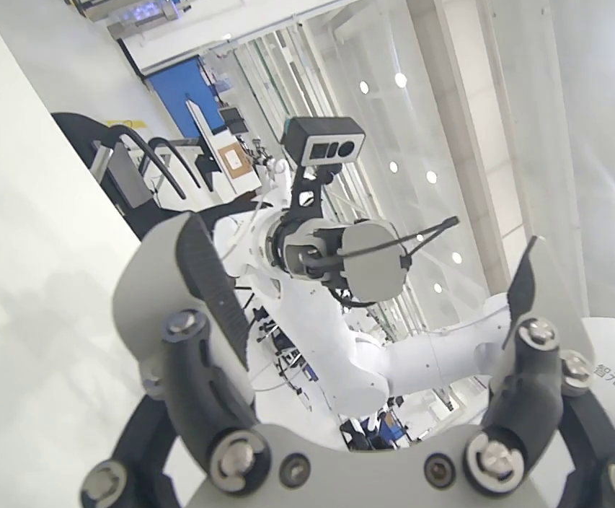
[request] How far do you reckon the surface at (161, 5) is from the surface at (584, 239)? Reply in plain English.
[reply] They're about 20.1 ft apart.
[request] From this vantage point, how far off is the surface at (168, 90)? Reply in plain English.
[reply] Close to 16.2 ft.
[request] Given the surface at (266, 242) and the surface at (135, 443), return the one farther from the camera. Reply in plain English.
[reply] The surface at (266, 242) is farther.
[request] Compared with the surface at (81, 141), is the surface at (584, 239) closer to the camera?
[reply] No
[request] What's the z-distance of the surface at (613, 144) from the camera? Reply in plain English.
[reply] 10.4 ft.
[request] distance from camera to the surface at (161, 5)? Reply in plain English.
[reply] About 13.5 ft from the camera.
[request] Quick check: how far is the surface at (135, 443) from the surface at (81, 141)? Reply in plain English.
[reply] They're about 3.7 ft apart.
